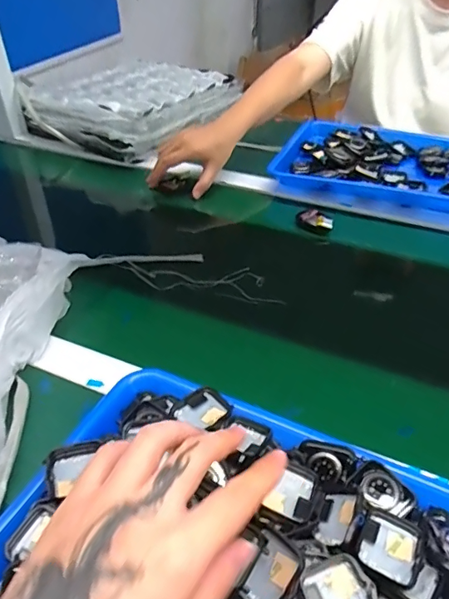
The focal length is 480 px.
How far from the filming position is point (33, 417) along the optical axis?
424 mm

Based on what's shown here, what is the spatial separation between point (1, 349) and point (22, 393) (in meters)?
0.05

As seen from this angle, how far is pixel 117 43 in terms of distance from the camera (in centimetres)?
194.3

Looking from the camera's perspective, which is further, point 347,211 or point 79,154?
point 79,154

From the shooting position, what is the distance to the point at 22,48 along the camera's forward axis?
140.0 centimetres

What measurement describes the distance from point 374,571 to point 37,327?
354 millimetres

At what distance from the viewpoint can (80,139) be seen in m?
0.85

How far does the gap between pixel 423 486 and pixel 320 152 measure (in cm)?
55.6

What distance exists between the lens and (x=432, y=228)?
26.54 inches

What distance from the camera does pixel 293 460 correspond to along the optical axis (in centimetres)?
34.5

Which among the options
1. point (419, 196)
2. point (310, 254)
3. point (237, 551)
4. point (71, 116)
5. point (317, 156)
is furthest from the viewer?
point (310, 254)

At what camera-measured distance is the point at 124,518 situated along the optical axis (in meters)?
0.21

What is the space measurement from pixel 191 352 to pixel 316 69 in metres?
0.57

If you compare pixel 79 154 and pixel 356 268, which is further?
pixel 356 268

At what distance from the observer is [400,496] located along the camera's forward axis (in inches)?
12.87

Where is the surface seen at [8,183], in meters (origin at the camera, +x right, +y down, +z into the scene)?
(-0.448, -0.241, 0.991)

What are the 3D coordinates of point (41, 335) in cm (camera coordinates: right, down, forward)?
(-18.2, 3.6, 47.4)

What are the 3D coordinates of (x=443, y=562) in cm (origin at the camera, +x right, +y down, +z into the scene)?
(13.2, 15.9, 28.8)

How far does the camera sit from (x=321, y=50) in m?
0.84

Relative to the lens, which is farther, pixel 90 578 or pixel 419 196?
pixel 419 196

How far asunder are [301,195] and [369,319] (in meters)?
0.50

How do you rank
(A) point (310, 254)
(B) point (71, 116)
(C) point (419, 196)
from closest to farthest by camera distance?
(C) point (419, 196)
(B) point (71, 116)
(A) point (310, 254)

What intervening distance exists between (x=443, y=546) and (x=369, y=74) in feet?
2.94
